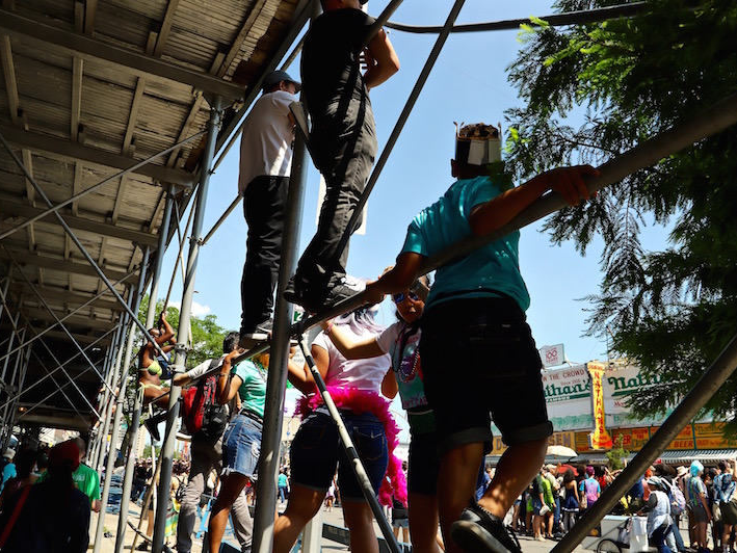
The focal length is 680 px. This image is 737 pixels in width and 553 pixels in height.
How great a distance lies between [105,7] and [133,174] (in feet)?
12.4

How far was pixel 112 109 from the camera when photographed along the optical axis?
8.70m

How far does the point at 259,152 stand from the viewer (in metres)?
3.73

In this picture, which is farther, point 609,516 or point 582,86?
point 609,516

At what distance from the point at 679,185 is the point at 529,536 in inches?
657

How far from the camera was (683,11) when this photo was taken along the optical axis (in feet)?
6.89

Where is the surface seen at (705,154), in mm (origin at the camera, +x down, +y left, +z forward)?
(-449, -1238, 2470)

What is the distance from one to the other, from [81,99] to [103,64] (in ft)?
3.26

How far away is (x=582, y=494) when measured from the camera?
16.8 m

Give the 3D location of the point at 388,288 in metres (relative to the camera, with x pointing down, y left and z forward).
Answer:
(0.04, -0.06, 2.13)

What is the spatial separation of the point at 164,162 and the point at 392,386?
729 centimetres

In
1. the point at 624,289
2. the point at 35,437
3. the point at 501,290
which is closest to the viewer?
the point at 501,290

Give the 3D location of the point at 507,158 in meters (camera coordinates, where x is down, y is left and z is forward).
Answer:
(-0.43, -0.50, 2.43)

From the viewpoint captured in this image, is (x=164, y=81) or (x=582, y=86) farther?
(x=164, y=81)

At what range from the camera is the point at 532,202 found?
1690 millimetres

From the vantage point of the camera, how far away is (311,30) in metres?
3.13

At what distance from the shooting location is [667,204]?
115 inches

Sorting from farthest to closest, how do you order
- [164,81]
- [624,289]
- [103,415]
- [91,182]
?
[103,415] → [91,182] → [164,81] → [624,289]

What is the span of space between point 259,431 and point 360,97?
2698 millimetres

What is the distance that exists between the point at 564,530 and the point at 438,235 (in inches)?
658

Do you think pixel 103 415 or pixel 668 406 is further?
pixel 103 415

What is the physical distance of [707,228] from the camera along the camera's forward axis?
264 centimetres

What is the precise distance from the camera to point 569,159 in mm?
2954
